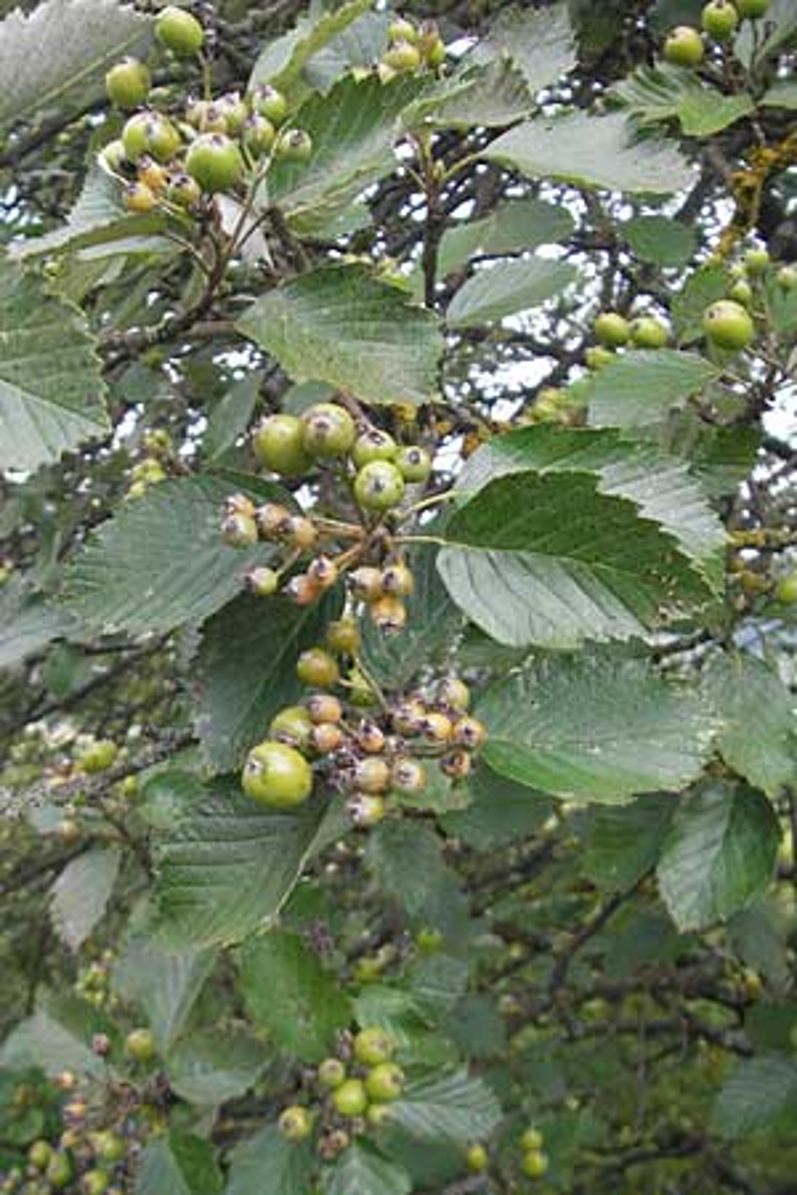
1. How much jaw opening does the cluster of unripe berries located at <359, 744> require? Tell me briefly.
0.049 m wide.
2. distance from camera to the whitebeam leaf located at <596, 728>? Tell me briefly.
I'd estimate 0.450 m.
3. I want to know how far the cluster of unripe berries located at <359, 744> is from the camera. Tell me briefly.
The cluster of unripe berries located at <359, 744> sits about 0.426 m away.
